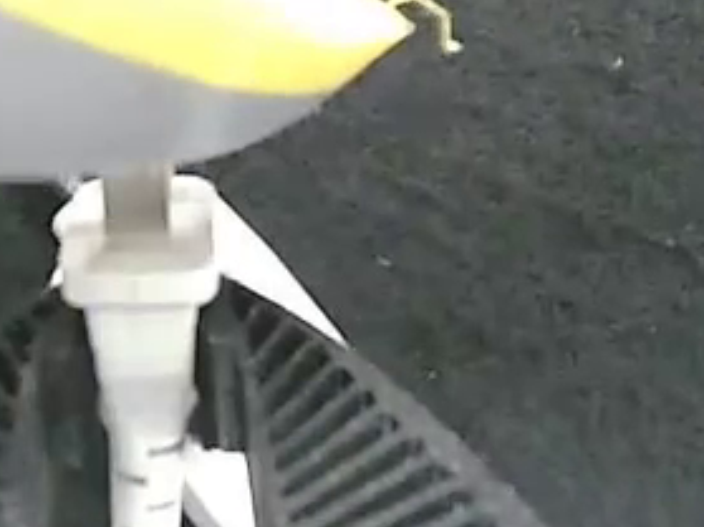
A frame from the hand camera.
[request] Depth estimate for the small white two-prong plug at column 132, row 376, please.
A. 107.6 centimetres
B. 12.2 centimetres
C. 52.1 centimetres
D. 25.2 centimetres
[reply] B. 12.2 centimetres
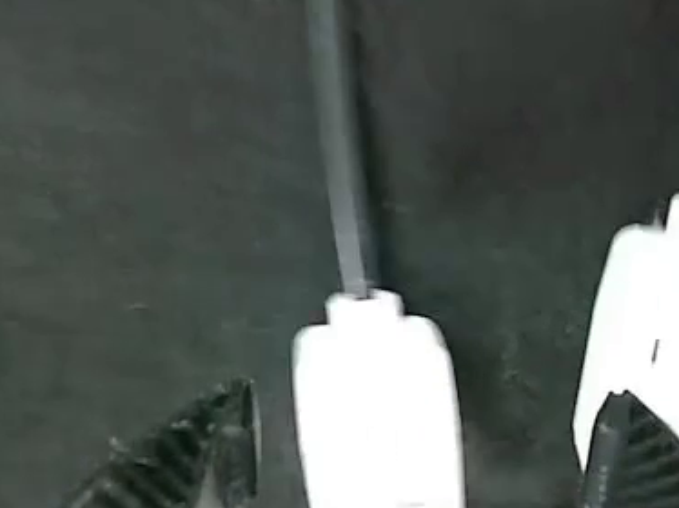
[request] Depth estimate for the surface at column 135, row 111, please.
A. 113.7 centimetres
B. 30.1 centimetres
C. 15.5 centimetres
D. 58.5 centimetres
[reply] C. 15.5 centimetres
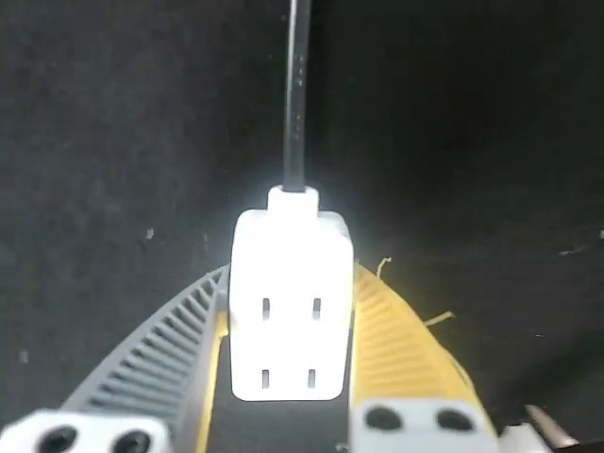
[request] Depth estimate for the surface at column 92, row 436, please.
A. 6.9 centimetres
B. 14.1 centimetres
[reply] A. 6.9 centimetres
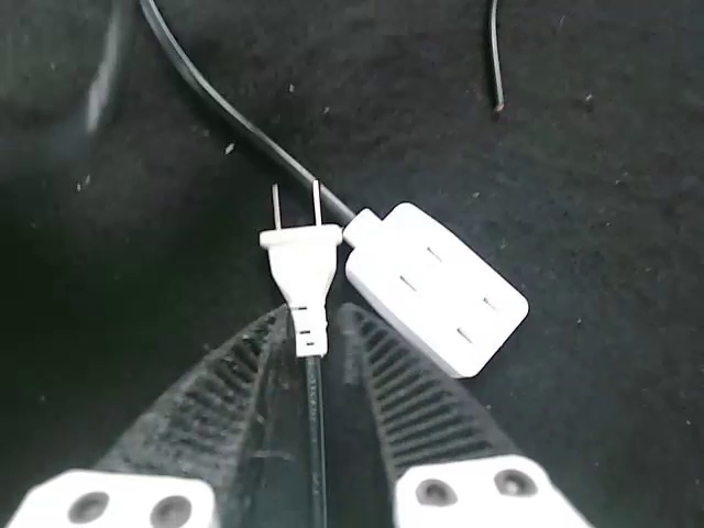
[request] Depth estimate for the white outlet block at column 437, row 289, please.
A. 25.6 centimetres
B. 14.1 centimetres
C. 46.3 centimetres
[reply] B. 14.1 centimetres
